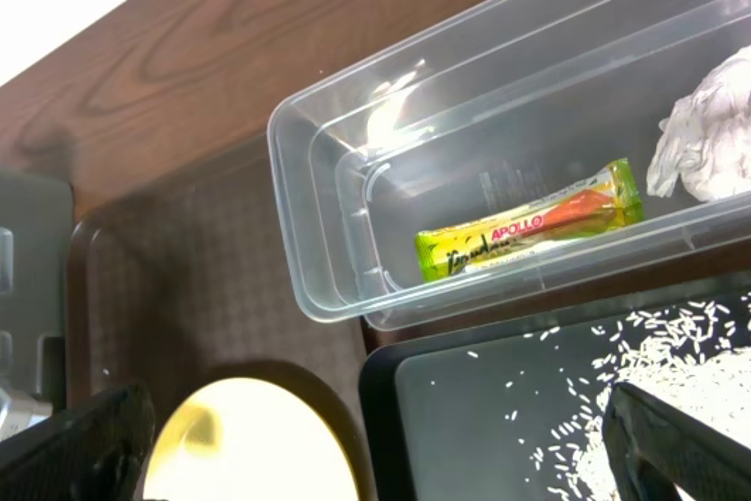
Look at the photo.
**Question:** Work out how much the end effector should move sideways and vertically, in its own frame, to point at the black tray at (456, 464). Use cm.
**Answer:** right by 5 / down by 17

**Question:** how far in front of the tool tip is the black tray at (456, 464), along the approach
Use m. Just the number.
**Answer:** 0.14

